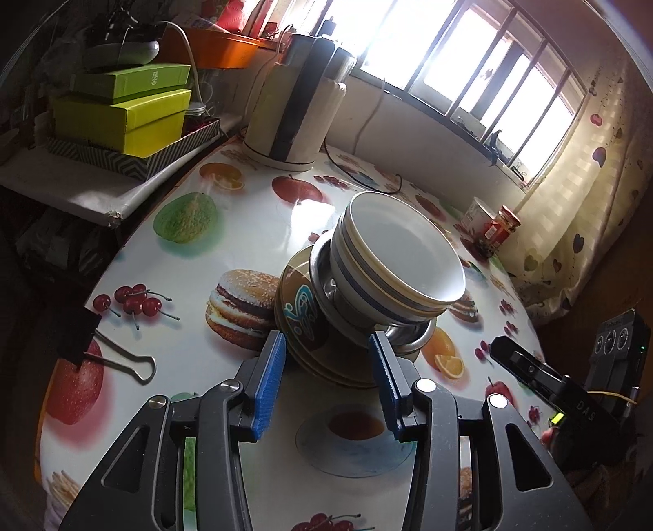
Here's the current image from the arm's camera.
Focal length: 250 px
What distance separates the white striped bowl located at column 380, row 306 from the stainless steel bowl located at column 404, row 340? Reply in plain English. I get 52 mm.
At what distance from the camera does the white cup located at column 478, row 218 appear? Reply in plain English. Approximately 562 mm.
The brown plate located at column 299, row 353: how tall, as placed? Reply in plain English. Its top is 28 mm up.
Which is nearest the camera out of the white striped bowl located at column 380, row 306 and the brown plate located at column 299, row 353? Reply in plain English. Pretty sure it's the white striped bowl.
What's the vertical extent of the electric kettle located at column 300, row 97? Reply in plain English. It's 207 mm tall.
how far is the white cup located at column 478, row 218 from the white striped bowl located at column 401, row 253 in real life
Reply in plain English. roughly 514 mm
